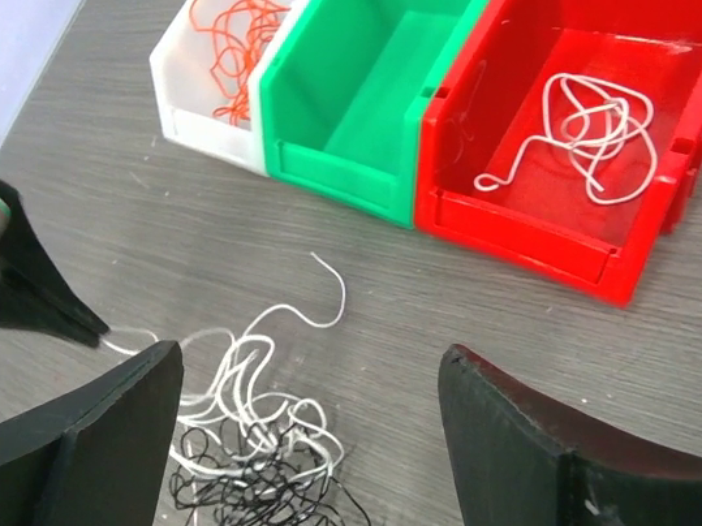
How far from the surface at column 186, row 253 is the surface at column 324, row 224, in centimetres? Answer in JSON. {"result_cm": 12.1}
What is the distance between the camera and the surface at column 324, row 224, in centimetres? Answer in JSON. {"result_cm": 39.5}
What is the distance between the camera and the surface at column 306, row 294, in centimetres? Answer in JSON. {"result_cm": 37.8}
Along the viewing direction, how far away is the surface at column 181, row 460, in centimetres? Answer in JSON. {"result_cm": 36.3}
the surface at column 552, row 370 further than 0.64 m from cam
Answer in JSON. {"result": false}
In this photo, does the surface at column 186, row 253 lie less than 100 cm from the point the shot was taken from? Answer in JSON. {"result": true}
